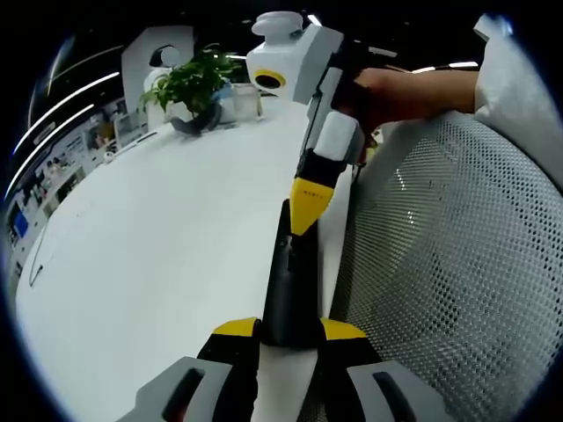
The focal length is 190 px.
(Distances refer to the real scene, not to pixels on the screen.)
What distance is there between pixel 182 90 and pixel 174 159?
0.306 metres

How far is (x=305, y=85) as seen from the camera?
13.1 centimetres

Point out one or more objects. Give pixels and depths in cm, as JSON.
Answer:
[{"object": "potted plant", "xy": [193, 83], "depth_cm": 41.5}, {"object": "white table", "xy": [158, 264], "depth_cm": 16.0}]

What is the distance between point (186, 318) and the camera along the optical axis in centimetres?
12.3

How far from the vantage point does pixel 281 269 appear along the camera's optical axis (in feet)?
0.463

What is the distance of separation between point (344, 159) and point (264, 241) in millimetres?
110

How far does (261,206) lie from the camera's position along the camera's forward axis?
0.223 m

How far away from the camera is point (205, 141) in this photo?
0.425 meters

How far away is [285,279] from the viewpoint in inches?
5.31

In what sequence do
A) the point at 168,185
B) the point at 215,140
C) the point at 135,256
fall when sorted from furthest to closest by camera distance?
the point at 215,140 → the point at 168,185 → the point at 135,256

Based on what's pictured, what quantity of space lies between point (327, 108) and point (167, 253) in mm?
205

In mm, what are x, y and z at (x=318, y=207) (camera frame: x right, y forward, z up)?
(21, 136, 12)

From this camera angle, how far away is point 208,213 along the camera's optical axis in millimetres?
216

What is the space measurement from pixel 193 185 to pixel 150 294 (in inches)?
7.35

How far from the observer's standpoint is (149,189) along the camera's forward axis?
0.888 ft

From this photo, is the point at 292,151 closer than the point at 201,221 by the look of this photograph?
No

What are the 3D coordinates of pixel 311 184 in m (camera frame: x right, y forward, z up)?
(0.014, 0.126, 0.028)

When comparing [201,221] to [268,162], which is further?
[268,162]
